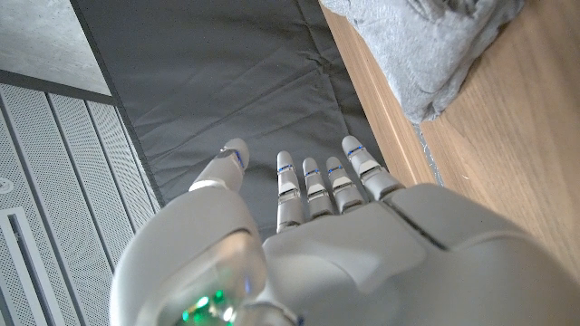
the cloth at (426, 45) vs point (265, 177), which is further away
point (265, 177)
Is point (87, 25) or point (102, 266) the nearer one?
point (87, 25)
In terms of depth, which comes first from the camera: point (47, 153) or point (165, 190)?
point (165, 190)
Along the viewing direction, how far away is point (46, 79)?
1.209 m
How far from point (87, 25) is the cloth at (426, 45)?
1.166 m
